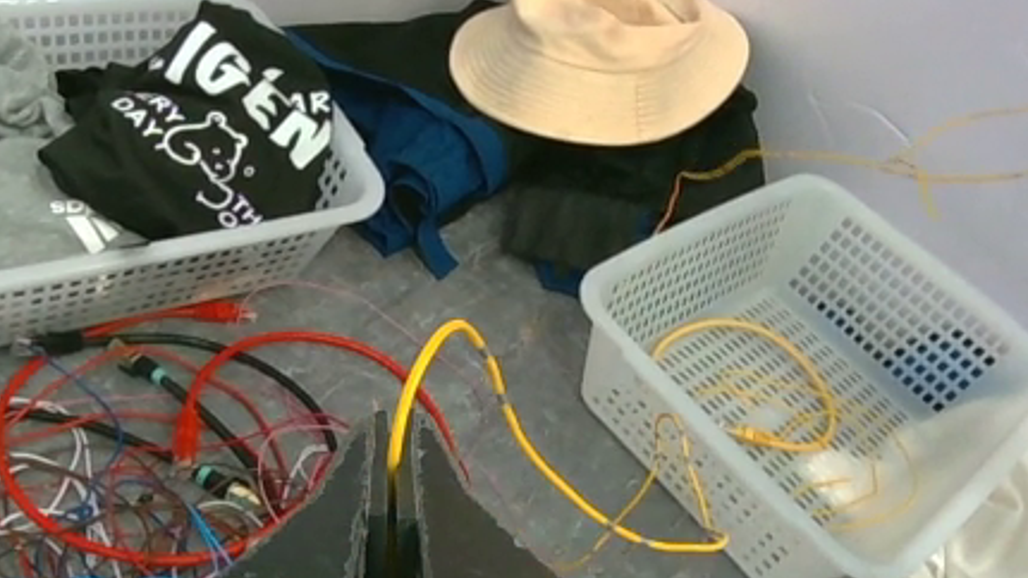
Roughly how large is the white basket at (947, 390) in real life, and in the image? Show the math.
Real size ≈ 26.6 cm
Edges: (667, 232), (959, 525)
Apparent size = √((959 − 667)² + (525 − 232)²) = 414 px
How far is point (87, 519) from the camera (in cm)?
51.7
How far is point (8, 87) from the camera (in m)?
0.608
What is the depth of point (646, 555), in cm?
61.9
